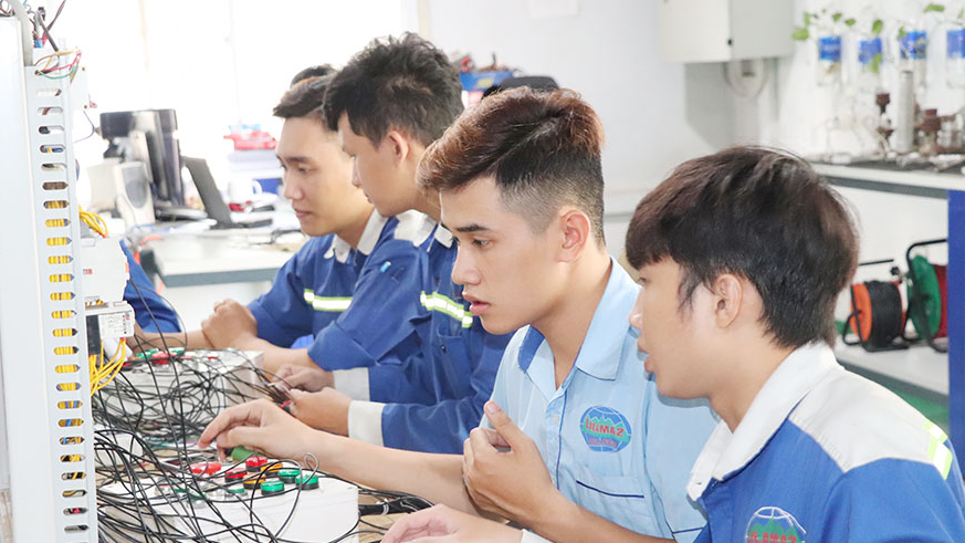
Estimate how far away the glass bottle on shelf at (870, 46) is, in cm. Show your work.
Edge pixels: (871, 7), (869, 93)
Actual size ≈ 32.5 cm
Apparent size = √((871 - 869)² + (93 - 7)²) = 86 px
Focal length ≈ 1170 px
Distance = focal length × actual size / apparent size = 1170 × 32.5 / 86 = 442.2 cm
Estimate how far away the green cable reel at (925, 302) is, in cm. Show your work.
Edge pixels: (925, 256), (925, 339)
Actual size ≈ 26.7 cm
Apparent size = 339 - 256 = 83 px
Distance = focal length × actual size / apparent size = 1170 × 26.7 / 83 = 376.4 cm
